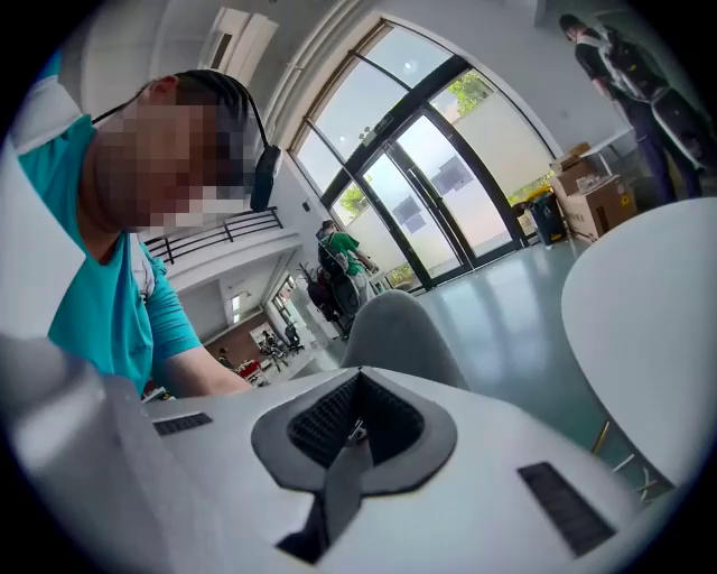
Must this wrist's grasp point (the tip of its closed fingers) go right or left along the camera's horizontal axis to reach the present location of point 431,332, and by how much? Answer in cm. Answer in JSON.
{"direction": "right", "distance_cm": 13.1}

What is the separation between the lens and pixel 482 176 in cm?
169.4

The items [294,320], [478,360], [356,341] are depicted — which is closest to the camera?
[356,341]

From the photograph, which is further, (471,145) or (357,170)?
(357,170)

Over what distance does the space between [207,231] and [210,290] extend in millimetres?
1392

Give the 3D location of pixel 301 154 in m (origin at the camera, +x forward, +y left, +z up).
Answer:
(3.273, 1.373, 3.047)

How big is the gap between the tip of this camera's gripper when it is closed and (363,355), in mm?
348

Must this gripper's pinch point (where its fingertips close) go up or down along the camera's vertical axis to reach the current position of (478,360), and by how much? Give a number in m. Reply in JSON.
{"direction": "down", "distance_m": 0.447}

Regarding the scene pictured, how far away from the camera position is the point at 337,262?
203.3cm

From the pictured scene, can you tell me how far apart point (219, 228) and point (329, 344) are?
3.655m

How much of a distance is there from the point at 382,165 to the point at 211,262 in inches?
136.64

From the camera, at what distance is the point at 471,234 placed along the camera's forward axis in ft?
7.009

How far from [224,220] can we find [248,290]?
2.578 m

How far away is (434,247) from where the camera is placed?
2.534 metres

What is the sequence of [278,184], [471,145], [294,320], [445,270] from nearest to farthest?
1. [471,145]
2. [445,270]
3. [278,184]
4. [294,320]

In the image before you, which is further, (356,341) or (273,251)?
(273,251)

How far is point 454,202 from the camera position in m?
2.090

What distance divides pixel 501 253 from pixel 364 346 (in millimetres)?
2529

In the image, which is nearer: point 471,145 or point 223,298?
point 471,145

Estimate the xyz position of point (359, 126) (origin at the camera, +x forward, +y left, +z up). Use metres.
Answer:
(2.326, 0.029, 2.771)

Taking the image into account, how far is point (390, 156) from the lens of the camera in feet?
7.447

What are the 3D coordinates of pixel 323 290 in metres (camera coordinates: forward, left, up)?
(3.079, 0.692, -0.118)

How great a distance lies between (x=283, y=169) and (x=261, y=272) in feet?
9.583

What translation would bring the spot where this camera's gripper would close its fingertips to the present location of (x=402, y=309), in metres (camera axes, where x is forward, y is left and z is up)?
(0.239, -0.095, 0.000)

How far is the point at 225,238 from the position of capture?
2.982 m

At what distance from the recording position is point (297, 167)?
3.320m

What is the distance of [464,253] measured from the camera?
89.21 inches
